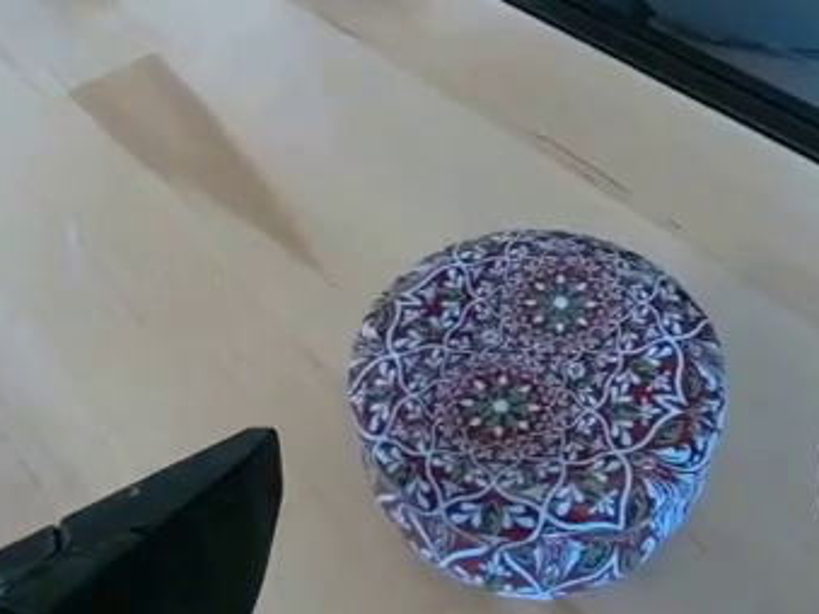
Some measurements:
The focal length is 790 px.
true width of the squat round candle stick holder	7.0 cm
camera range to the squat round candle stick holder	15.2 cm
